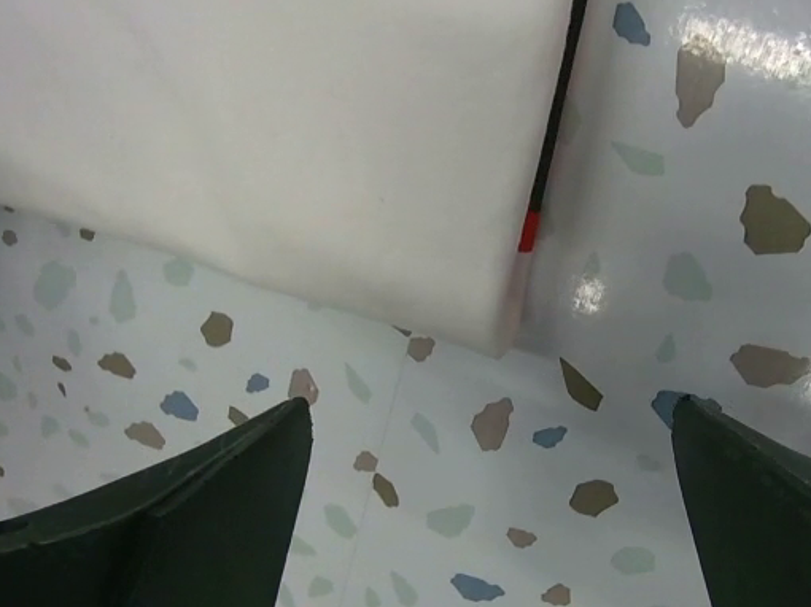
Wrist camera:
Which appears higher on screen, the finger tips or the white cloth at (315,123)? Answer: the white cloth at (315,123)
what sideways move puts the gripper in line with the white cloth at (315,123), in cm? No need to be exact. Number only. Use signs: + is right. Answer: -5
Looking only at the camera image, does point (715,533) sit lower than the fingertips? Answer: yes
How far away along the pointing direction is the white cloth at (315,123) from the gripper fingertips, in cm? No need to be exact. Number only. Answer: 7
